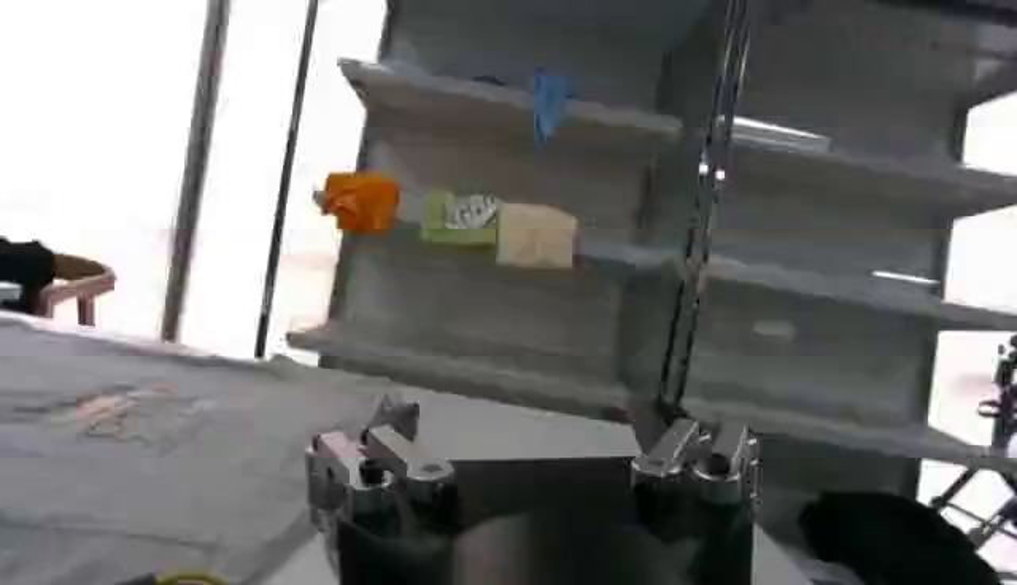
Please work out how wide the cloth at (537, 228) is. 0.189 metres
